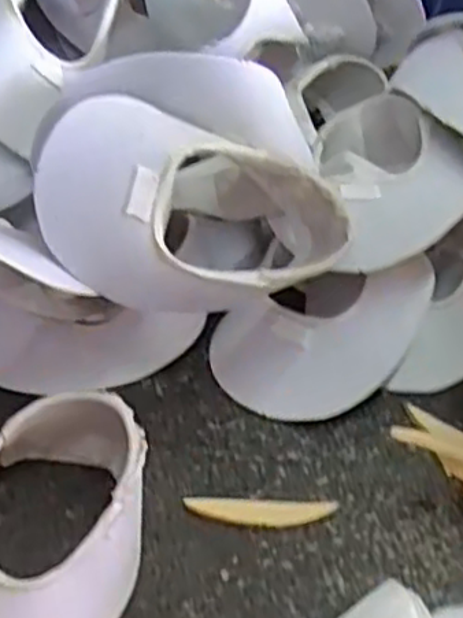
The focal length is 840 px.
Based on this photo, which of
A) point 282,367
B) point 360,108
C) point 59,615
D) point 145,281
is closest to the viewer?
point 59,615

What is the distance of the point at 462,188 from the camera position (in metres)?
0.466

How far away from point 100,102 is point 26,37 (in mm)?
72

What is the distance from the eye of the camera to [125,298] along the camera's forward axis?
0.424m

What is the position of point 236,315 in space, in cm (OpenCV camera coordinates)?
(0.3, 0.4, 50.1)

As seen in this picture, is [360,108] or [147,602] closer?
[147,602]

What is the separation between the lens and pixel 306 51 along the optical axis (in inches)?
23.89

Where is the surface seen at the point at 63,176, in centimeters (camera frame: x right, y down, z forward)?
(-8.0, -6.3, 39.5)

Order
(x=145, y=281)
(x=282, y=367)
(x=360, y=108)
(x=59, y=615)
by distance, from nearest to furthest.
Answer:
(x=59, y=615)
(x=145, y=281)
(x=282, y=367)
(x=360, y=108)

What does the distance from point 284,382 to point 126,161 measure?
157 mm

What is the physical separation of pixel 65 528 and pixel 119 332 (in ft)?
0.403

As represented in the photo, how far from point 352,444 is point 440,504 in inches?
2.15

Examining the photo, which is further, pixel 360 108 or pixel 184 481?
pixel 360 108

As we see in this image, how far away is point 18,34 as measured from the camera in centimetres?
43.5

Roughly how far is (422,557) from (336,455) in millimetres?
68

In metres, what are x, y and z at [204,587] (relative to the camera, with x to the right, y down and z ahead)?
(-0.013, 0.130, 0.396)

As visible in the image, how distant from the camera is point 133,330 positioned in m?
0.492

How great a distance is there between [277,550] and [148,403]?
4.50 inches

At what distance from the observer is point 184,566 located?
15.87 inches

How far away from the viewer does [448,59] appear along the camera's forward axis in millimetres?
526

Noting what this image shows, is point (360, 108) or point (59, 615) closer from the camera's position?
point (59, 615)

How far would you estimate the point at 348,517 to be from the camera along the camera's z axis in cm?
42.7

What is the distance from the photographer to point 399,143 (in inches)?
20.50
